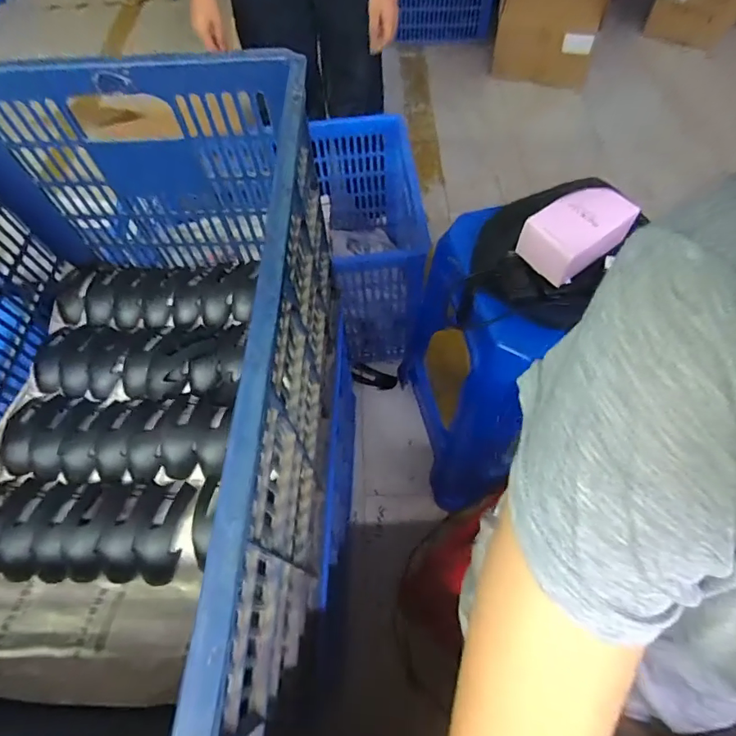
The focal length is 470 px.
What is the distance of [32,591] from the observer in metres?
0.556

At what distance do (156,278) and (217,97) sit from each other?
33.0 centimetres

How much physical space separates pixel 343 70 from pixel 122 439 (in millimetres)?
1069

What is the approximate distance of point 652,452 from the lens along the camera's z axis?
143mm

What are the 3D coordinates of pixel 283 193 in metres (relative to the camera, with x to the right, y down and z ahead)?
(-0.074, -0.152, 0.403)

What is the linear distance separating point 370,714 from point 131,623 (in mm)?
416

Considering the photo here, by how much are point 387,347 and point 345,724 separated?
77.7 centimetres

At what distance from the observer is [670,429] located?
13.9 cm

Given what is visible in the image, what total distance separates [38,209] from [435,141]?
1480 mm

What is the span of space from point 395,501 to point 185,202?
0.763 metres

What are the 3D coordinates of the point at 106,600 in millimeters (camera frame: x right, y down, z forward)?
(-305, 271, 543)

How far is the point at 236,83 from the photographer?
524mm

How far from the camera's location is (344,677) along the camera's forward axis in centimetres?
76.9

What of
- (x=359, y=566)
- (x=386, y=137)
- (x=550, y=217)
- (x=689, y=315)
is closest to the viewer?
(x=689, y=315)

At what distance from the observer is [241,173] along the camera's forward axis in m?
0.631

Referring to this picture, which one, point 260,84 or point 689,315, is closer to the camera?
point 689,315

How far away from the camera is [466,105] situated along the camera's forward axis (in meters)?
1.913

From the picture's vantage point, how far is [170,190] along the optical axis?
25.97 inches

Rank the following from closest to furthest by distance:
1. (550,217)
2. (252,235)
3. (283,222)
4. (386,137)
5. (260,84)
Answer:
(283,222), (260,84), (550,217), (252,235), (386,137)

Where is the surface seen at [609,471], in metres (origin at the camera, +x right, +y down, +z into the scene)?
(0.080, 0.034, 0.153)

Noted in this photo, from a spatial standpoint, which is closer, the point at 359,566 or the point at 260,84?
the point at 260,84

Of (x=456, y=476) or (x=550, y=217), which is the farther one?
(x=456, y=476)

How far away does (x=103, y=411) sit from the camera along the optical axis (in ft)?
2.151
